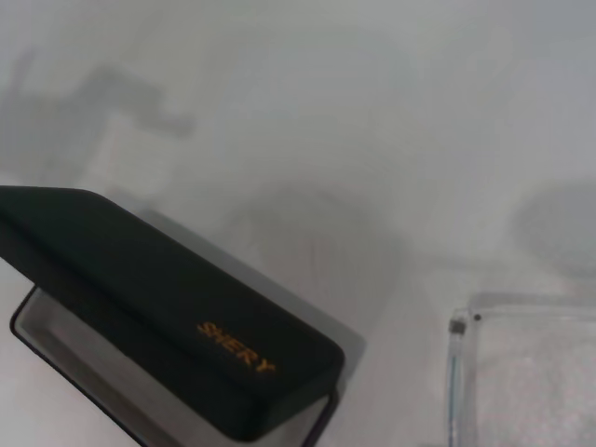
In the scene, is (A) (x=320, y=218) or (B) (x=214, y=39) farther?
(B) (x=214, y=39)

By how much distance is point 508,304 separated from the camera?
0.241 metres

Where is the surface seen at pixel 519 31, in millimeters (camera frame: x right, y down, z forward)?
(111, -101, 294)

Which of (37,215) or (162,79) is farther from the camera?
(162,79)

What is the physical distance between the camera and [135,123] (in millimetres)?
339

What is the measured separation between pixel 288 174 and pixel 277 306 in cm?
8.2

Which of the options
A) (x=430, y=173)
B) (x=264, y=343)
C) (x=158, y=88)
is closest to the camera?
(x=264, y=343)

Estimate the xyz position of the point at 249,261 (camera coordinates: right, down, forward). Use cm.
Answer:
(-2.8, 1.8, 28.4)

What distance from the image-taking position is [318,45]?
1.075ft

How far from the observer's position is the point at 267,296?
27.5cm

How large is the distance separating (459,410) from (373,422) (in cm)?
3.6

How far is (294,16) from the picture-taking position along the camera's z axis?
342 millimetres

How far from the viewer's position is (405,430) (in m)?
0.234

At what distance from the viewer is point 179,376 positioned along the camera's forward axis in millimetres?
183

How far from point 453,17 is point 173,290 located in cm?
21.1

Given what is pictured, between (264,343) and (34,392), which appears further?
(34,392)

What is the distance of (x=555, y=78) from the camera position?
0.278m

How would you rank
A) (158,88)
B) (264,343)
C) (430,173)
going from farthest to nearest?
(158,88), (430,173), (264,343)

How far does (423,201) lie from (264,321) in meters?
0.100

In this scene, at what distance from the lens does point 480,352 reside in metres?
0.236

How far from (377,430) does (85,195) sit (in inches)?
6.89

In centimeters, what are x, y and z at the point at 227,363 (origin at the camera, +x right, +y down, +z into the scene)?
(-2.5, 4.5, 18.4)
